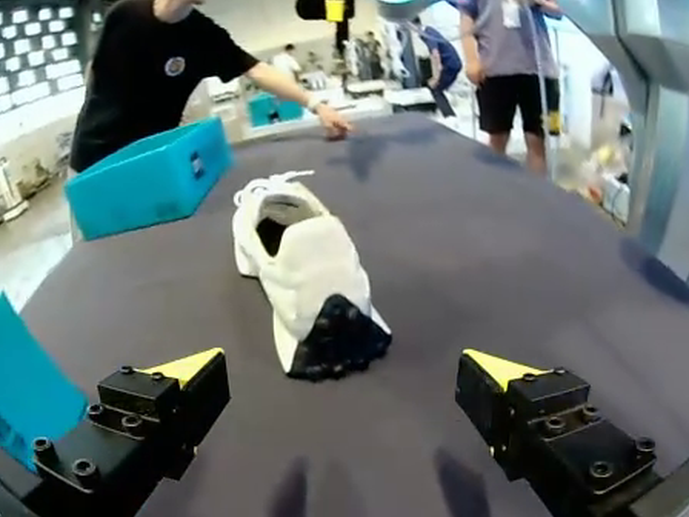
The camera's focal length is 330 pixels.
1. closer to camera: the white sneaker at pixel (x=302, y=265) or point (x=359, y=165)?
white sneaker at pixel (x=302, y=265)
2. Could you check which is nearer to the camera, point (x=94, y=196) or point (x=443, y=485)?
point (x=443, y=485)
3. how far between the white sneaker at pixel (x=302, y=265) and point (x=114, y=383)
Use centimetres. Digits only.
14.3
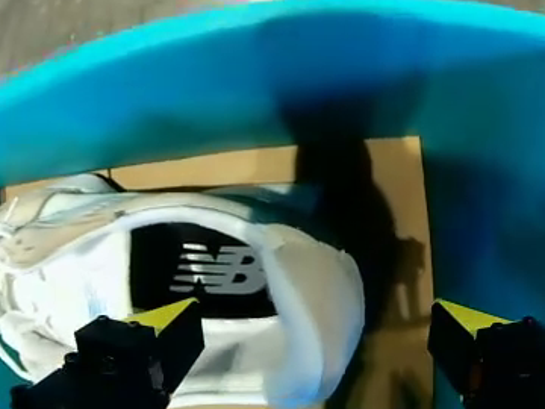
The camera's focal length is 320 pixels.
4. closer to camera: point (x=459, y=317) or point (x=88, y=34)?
point (x=459, y=317)
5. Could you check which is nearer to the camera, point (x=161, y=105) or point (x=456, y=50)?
point (x=456, y=50)
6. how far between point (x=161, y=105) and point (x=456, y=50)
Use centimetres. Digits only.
9.3
